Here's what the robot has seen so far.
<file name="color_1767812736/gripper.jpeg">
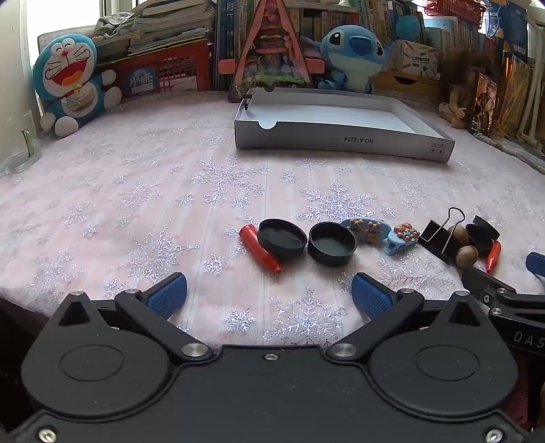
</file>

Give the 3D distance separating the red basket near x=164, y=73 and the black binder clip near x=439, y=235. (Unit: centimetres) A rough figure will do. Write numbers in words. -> sixty-four centimetres
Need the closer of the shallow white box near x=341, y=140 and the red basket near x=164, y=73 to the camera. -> the shallow white box
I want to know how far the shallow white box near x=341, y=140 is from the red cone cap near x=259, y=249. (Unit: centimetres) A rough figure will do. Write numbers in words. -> nineteen centimetres
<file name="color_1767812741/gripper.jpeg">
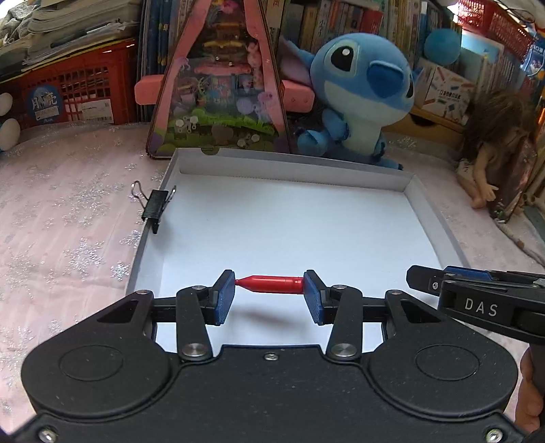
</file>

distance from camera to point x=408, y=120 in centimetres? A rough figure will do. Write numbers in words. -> thirty-nine centimetres
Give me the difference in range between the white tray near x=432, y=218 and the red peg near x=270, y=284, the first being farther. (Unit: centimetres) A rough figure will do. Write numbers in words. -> ten centimetres
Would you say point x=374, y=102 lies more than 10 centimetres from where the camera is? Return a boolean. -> true
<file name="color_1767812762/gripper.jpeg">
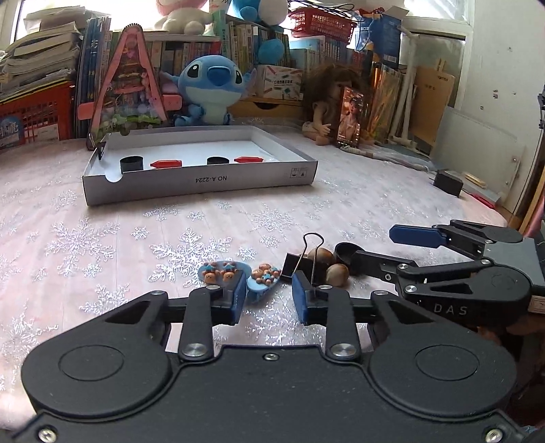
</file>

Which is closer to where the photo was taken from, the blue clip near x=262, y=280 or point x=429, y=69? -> the blue clip near x=262, y=280
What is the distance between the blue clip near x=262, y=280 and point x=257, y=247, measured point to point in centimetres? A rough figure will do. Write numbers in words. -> five centimetres
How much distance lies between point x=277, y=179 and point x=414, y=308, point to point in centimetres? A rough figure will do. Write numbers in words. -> twenty-six centimetres
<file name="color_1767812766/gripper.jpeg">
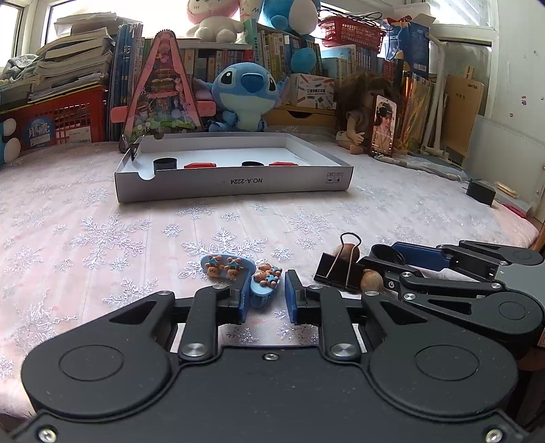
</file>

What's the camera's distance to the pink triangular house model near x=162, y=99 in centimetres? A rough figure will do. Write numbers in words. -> forty-four centimetres
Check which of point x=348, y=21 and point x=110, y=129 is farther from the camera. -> point x=348, y=21
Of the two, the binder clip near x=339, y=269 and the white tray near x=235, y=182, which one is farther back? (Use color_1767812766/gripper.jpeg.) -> the white tray
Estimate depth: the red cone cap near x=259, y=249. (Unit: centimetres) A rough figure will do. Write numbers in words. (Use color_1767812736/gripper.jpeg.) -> sixteen centimetres
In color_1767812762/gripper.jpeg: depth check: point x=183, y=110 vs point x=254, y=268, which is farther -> point x=183, y=110
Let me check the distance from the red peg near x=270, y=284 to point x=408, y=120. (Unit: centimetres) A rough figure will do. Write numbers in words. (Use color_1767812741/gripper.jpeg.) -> forty centimetres
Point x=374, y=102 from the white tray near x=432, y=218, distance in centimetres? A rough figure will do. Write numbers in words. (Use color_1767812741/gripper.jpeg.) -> fifteen centimetres
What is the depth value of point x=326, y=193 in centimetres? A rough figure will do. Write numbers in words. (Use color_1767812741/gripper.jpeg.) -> twenty-nine centimetres
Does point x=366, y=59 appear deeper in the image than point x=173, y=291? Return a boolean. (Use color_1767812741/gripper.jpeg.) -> true
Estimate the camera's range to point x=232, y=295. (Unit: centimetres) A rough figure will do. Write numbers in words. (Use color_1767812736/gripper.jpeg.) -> fourteen centimetres
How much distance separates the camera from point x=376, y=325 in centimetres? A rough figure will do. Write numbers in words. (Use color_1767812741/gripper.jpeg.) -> eighteen centimetres
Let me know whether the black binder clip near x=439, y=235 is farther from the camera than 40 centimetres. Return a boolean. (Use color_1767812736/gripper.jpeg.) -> false
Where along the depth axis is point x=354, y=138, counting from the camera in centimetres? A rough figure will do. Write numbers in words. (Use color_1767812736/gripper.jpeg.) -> twenty-eight centimetres
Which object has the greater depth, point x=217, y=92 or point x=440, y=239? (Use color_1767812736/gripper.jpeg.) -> point x=217, y=92
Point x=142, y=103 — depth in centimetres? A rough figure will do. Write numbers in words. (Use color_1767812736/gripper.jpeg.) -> fifty centimetres
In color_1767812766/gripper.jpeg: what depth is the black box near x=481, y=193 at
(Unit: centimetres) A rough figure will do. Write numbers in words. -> forty-one centimetres
